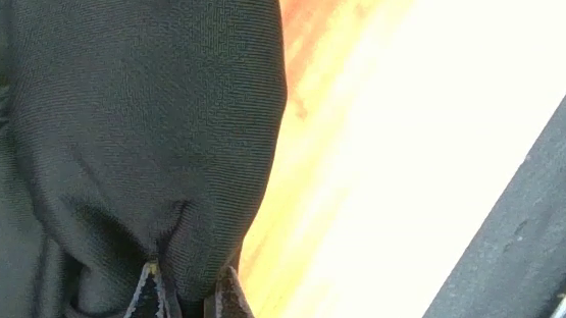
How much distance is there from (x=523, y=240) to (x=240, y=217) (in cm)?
9.6

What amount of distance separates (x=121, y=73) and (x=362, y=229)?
7.4 centimetres

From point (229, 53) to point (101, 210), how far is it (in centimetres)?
4.6

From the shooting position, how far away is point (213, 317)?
0.109m

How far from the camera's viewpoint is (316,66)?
0.557 ft

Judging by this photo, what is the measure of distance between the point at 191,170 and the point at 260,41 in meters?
0.030

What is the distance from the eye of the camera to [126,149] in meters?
0.139

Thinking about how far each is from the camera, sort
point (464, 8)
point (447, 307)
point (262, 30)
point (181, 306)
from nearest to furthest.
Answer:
point (181, 306) → point (262, 30) → point (464, 8) → point (447, 307)

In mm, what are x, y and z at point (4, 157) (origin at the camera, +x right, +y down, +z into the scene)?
(-72, -1, 164)

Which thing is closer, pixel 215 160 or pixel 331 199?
pixel 215 160

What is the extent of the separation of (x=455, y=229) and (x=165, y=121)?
82 mm

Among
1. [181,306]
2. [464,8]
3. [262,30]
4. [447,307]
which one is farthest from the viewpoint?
[447,307]

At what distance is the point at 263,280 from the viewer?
175mm

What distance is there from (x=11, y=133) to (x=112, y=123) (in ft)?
0.126

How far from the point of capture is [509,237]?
0.634 ft

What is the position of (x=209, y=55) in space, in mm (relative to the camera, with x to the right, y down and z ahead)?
(-15, -21, 135)

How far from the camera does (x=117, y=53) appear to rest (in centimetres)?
14.1

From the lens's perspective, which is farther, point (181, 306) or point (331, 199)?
point (331, 199)

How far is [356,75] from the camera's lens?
0.558ft

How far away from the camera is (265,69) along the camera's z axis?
0.136 m

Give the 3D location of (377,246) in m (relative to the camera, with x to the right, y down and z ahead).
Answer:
(0.024, 0.023, 0.175)

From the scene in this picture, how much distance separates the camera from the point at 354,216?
0.174m

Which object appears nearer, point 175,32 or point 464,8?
point 175,32
